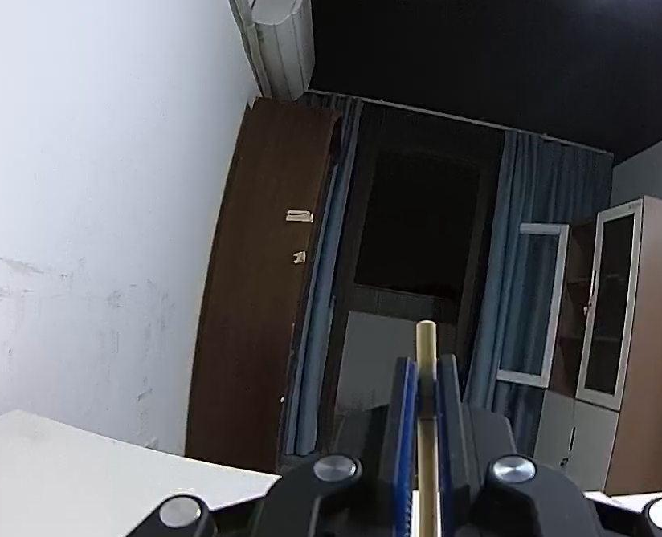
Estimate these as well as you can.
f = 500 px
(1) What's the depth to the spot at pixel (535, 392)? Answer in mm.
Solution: 2767 mm
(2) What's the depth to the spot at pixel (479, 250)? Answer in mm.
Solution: 3134 mm
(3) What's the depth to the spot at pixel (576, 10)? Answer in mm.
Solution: 1882 mm
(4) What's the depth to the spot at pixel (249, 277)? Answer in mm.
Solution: 2226 mm
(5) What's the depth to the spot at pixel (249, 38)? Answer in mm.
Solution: 1979 mm
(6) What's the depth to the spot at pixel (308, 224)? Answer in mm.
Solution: 2222 mm
